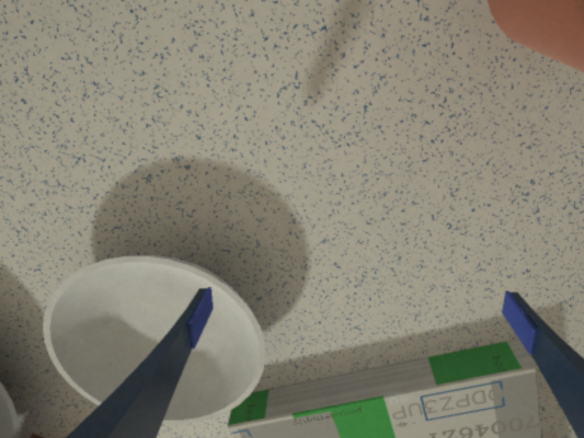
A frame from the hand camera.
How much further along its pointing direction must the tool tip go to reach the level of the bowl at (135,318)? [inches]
~2 inches.

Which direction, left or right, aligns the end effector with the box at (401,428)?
Right.

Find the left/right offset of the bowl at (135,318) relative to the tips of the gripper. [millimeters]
Left by 111 millimeters.

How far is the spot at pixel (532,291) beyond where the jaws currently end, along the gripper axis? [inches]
~2 inches.

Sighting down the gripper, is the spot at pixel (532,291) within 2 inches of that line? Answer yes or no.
No.

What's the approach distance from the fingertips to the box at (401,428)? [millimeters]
~38 millimeters.

